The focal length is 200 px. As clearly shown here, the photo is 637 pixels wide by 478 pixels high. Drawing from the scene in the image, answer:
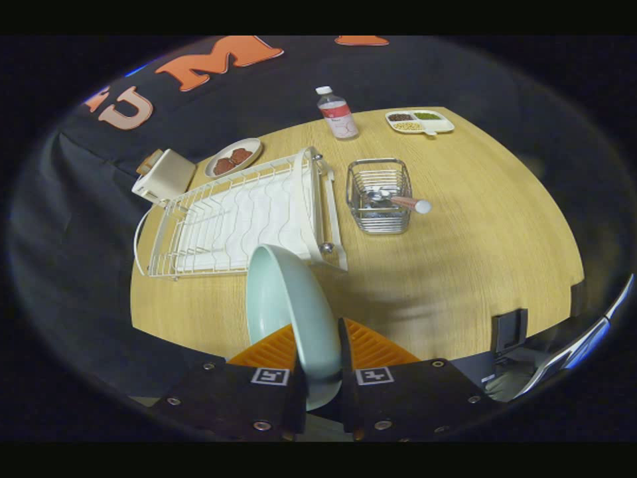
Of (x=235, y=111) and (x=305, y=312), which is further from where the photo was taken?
(x=235, y=111)

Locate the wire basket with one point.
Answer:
(378, 196)

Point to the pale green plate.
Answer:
(285, 311)

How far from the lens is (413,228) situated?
12.96 inches

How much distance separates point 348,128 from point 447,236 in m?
0.346

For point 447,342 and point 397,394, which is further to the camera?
point 447,342

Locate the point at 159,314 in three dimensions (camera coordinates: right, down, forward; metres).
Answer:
(-0.478, 0.211, 0.437)

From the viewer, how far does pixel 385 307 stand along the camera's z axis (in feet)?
0.949

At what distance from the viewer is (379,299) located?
29.9 centimetres

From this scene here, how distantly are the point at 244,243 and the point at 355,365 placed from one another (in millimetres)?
403

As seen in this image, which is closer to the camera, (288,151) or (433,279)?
(433,279)

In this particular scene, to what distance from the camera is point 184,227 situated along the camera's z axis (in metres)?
0.539

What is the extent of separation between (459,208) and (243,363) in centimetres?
40.6

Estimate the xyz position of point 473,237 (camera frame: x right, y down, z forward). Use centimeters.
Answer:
(27.7, -1.2, 28.5)

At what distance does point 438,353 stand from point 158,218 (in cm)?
94.4

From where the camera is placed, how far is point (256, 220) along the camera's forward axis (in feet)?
1.477

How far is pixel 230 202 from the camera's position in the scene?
502 mm

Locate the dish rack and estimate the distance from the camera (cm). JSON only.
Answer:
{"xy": [239, 218], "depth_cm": 46.9}

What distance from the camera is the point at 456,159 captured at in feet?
1.183

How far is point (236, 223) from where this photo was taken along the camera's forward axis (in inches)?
18.34
